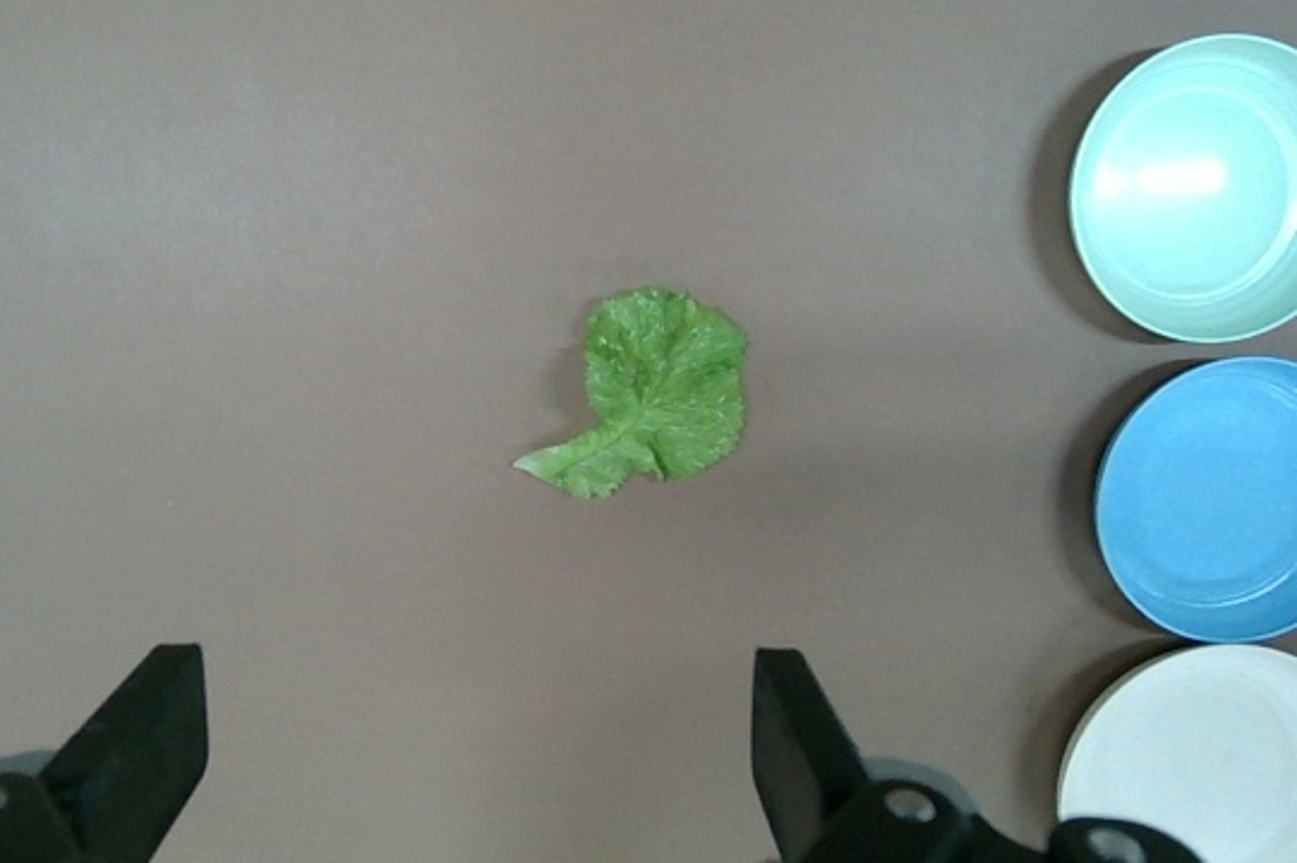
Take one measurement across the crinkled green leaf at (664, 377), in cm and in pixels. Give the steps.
Actual size ~ 14.3 cm
Edge pixels: (605, 494), (702, 304)
Size in the image = sqrt((702 - 605)**2 + (494 - 304)**2) = 213 px
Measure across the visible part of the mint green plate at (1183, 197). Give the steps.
Actual size ~ 19.1 cm
Edge pixels: (1183, 44), (1183, 339)
Size in the image = 339 - 44 = 295 px
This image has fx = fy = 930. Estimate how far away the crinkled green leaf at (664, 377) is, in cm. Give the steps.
Distance = focal length * actual size / size in the image = 930 * 14.3 / 213 = 62.4 cm
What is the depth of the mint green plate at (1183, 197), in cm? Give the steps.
Distance = focal length * actual size / size in the image = 930 * 19.1 / 295 = 60.2 cm
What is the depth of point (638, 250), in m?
0.62
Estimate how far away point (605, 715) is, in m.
0.65
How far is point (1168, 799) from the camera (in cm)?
65.7
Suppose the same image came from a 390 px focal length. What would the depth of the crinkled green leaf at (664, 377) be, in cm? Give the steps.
Distance = focal length * actual size / size in the image = 390 * 14.3 / 213 = 26.2 cm
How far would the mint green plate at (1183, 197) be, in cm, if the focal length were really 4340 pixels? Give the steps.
Distance = focal length * actual size / size in the image = 4340 * 19.1 / 295 = 281.0 cm
